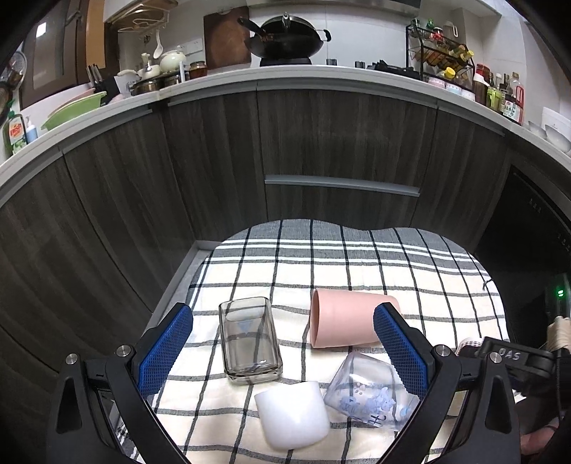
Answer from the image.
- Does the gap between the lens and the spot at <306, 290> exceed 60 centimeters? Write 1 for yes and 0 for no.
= 0
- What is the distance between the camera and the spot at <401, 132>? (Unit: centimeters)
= 57.1
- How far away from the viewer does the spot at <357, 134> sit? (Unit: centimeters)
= 61.2
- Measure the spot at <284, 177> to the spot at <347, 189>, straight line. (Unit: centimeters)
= 22.6
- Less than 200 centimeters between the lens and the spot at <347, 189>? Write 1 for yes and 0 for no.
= 1
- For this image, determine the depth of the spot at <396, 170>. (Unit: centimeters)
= 66.6
